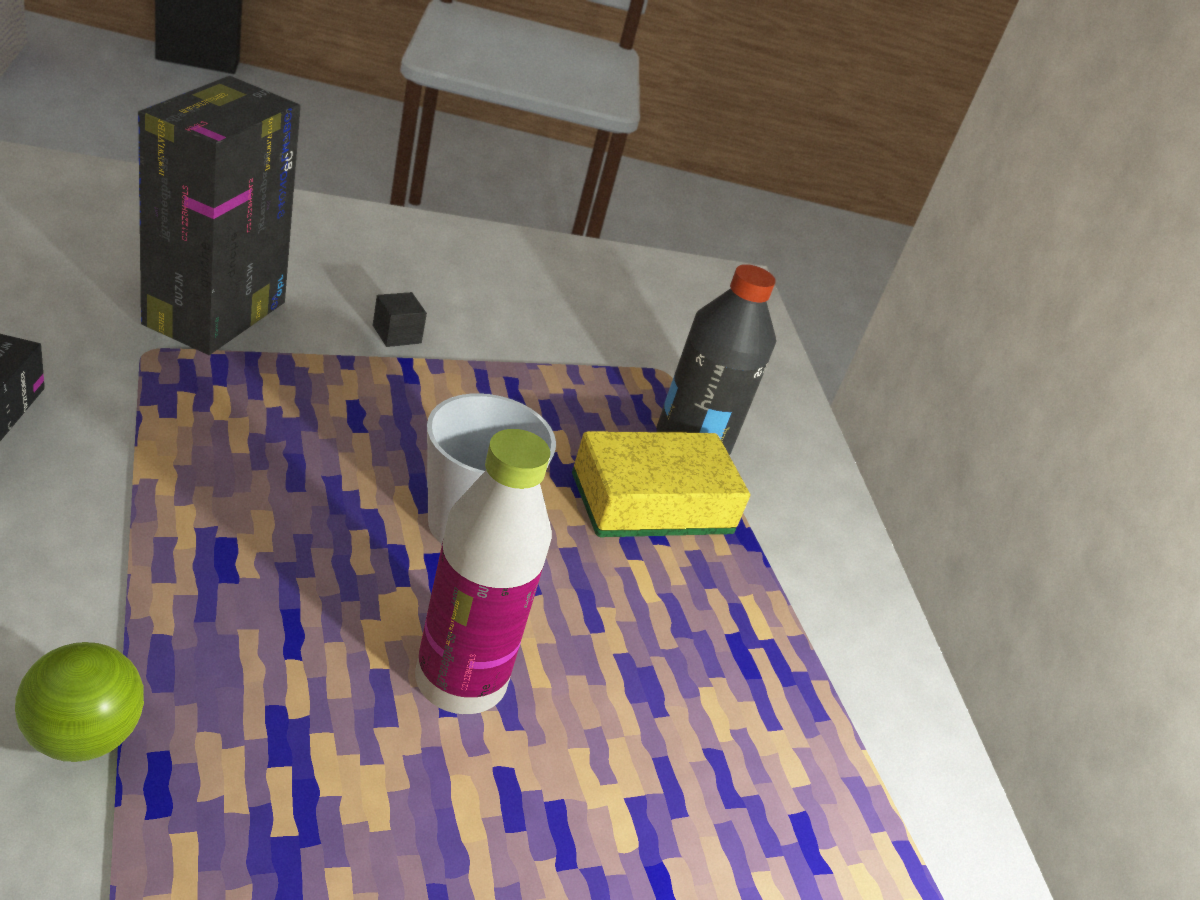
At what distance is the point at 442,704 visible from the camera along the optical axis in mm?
617

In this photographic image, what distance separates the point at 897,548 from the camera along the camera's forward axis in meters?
1.118

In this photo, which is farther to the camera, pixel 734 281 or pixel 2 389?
pixel 734 281

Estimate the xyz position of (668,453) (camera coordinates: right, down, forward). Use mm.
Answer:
(49, 2, 790)

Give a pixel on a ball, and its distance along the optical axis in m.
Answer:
(79, 701), 0.511 m

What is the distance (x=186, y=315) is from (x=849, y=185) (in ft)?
8.391

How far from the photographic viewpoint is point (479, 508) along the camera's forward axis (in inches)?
21.41

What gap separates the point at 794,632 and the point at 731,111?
244.6cm

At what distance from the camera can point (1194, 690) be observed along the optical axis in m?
0.728

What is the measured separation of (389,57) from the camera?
287.8cm

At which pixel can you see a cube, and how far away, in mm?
[399, 319], 867 mm

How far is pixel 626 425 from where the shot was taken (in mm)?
872

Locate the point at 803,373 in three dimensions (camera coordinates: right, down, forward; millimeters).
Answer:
(185, -70, 1005)

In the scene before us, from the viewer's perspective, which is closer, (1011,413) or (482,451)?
(482,451)

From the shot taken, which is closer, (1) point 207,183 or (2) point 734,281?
(1) point 207,183

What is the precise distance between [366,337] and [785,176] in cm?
237.9

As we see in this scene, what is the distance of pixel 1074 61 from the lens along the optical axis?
92.7 cm

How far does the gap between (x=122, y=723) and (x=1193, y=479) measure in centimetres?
67.8

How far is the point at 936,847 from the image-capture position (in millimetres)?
632
